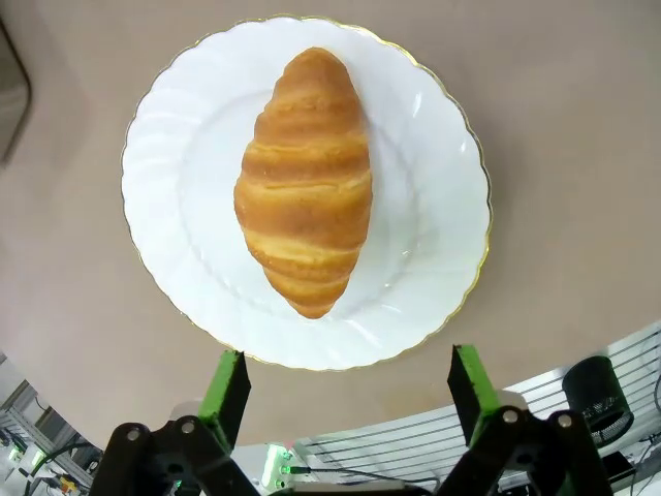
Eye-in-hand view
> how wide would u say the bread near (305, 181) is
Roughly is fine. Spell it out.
six centimetres
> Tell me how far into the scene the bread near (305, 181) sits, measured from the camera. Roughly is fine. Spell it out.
sixteen centimetres
